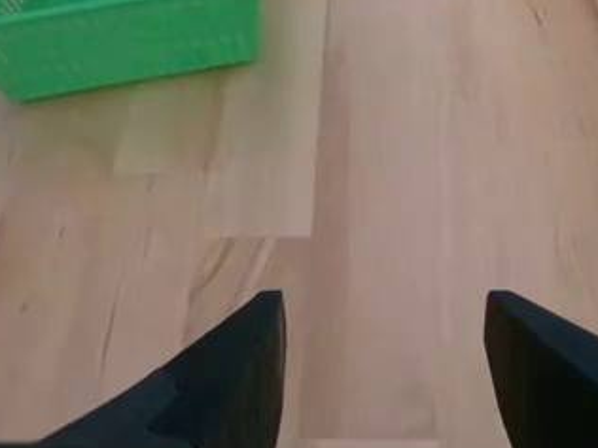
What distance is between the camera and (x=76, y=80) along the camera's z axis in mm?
296

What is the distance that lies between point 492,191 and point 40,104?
0.221 m

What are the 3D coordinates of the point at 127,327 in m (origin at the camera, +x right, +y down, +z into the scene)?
(-0.065, 0.040, 0.239)

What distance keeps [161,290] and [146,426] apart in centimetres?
18.8

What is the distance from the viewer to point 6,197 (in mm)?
281

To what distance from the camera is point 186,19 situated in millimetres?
272

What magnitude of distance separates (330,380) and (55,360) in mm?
104

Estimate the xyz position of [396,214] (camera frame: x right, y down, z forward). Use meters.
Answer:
(0.040, -0.004, 0.249)

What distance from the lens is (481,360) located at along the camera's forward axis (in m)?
0.213

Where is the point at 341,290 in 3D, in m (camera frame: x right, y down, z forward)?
(0.017, 0.025, 0.235)

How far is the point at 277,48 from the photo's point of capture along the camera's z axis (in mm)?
308

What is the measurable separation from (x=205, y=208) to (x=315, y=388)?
9.1 cm

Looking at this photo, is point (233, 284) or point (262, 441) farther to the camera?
point (233, 284)

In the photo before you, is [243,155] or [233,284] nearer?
[233,284]

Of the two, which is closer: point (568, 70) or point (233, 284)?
point (233, 284)

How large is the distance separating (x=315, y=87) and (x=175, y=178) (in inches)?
3.09

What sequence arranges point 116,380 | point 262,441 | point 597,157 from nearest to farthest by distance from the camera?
point 262,441 → point 116,380 → point 597,157

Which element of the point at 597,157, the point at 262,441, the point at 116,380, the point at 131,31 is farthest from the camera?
the point at 131,31

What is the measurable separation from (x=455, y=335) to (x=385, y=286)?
3.2 cm

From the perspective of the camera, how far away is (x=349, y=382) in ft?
0.709

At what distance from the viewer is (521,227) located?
23.8cm

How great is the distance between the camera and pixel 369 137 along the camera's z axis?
0.271 metres

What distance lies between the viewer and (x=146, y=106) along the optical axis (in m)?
0.299
